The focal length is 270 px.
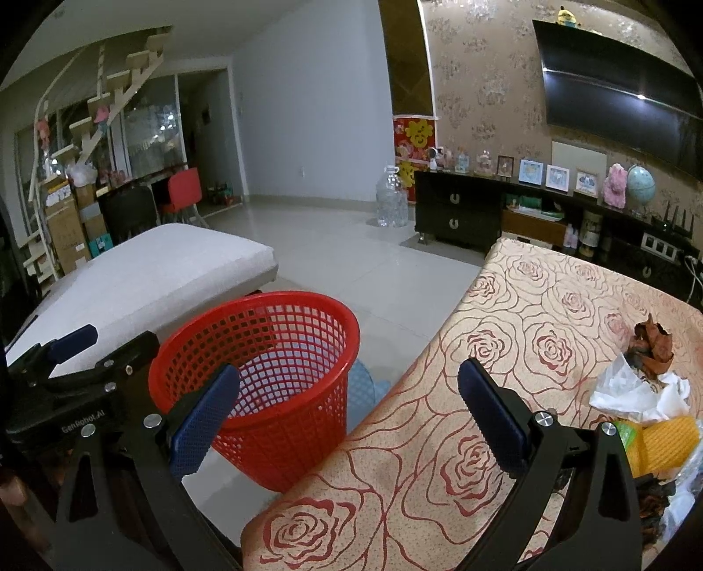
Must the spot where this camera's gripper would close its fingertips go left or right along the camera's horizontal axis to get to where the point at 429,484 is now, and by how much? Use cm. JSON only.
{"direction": "right", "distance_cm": 6.1}

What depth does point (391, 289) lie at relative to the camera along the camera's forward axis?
118.4 cm

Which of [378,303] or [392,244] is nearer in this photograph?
[378,303]

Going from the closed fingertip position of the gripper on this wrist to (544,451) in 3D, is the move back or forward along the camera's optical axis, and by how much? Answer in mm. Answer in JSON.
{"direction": "back", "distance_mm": 81}

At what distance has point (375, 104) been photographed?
5.685 feet

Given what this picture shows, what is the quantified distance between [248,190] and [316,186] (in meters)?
1.42

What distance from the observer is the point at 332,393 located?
19.0 centimetres

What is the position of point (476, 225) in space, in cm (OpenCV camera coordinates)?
(66.6, -33.8, 129.0)

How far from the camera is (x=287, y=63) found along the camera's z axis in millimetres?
2002

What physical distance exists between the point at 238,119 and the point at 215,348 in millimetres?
3725

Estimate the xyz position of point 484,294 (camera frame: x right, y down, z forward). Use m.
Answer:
(0.208, 0.007, 0.381)

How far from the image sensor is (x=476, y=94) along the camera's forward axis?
1242 millimetres

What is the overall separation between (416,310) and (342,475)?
0.90 metres

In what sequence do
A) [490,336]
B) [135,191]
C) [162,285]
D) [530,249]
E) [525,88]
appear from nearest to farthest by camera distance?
[490,336], [162,285], [530,249], [525,88], [135,191]

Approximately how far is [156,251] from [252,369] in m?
0.56

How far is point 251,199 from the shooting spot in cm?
341.9

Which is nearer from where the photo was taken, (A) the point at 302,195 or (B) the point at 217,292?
(B) the point at 217,292

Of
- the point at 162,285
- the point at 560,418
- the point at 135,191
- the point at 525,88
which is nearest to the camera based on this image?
the point at 560,418

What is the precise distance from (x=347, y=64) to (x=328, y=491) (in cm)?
250.2

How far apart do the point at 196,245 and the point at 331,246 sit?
3.631ft

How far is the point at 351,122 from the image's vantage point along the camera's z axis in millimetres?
1947

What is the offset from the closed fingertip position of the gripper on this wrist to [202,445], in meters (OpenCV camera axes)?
(-0.052, 0.018, -0.057)

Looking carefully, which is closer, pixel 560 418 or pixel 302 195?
pixel 560 418

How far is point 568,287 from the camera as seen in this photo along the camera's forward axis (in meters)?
0.37

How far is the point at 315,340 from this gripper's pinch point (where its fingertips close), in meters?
0.20

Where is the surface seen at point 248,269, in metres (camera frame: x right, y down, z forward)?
(-0.213, -0.041, 0.546)

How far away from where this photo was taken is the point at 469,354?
283 millimetres
